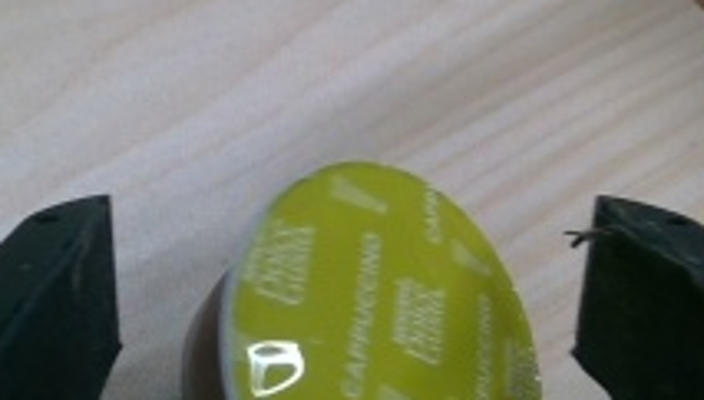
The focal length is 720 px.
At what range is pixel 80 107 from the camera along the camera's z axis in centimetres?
13.8

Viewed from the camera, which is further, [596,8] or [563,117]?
[596,8]

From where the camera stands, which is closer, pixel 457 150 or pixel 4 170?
pixel 4 170

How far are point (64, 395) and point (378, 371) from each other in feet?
0.122

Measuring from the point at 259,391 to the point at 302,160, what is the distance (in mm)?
71

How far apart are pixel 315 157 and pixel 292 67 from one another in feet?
0.076

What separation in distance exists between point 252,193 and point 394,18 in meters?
0.061

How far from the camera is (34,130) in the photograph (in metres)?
0.133

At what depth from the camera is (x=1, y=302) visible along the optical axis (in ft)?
0.216

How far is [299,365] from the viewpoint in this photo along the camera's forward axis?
0.266 ft

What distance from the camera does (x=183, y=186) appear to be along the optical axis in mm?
135

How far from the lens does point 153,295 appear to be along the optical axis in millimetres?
123

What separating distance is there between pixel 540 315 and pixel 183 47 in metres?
0.091

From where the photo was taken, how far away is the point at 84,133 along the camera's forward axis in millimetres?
135

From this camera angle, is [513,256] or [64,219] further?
[513,256]

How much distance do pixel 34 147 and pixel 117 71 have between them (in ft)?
0.079

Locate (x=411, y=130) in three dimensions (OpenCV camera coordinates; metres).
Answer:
(0.012, -0.015, 0.157)

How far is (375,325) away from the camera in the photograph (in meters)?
0.087

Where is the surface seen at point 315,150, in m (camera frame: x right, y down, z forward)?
(-0.008, -0.010, 0.147)

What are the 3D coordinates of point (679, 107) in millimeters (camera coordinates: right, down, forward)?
(79, -22, 182)

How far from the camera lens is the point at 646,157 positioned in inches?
6.71

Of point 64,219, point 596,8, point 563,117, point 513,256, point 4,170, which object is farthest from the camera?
point 596,8

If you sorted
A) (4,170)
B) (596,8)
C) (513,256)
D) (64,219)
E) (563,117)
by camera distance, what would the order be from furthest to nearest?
(596,8) > (563,117) > (513,256) > (4,170) > (64,219)
